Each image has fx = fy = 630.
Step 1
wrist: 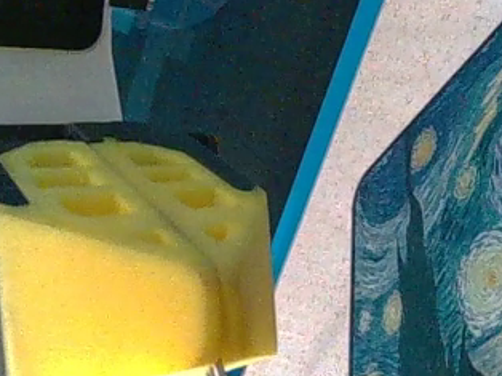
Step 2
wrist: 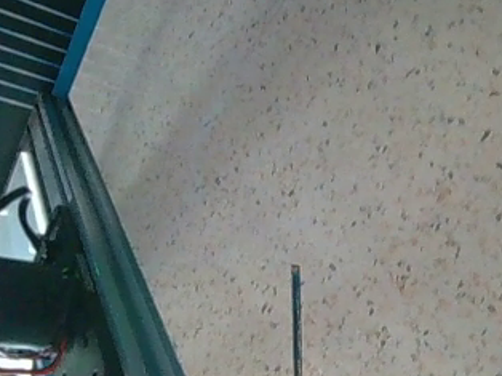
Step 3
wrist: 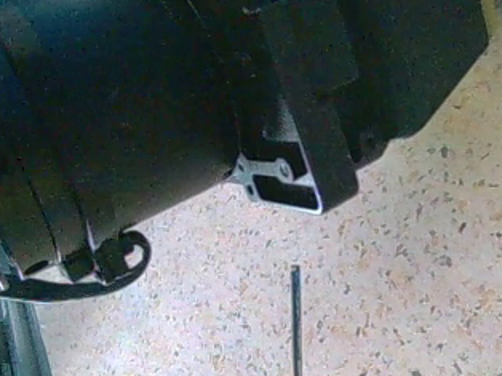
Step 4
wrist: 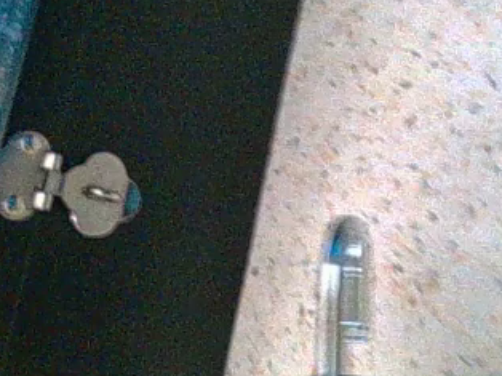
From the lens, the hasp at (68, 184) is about 168 mm away.
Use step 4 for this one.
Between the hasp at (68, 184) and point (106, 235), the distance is 18 mm.
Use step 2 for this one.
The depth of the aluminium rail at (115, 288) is 423 mm.
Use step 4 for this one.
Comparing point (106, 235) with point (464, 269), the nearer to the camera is point (464, 269).
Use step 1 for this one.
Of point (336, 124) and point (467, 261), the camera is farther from point (336, 124).
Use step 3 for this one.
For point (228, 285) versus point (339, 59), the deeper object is point (228, 285).
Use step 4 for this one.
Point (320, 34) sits 210 mm from the camera.
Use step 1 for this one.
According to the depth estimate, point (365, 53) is 610 mm from the camera.
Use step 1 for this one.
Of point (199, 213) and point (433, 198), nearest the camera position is point (199, 213).
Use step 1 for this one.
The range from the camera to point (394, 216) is 243 mm.
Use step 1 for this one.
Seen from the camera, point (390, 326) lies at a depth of 221 mm.
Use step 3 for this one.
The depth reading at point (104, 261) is 143 mm.
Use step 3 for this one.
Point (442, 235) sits 198 mm from the camera.
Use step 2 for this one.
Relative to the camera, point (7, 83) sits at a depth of 700 mm.
